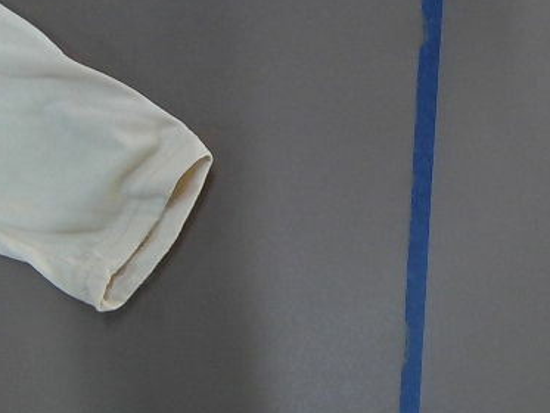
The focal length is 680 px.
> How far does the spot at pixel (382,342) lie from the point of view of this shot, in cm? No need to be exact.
Roughly 34 centimeters from the viewpoint.
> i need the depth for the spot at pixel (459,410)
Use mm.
Roughly 341 millimeters.
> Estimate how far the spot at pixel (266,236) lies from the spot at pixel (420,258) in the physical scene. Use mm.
Just about 76 millimeters.
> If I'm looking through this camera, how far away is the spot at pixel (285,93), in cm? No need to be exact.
About 32 centimeters.
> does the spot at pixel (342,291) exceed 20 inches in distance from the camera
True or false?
false
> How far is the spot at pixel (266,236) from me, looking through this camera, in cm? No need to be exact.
Close to 34 centimeters.
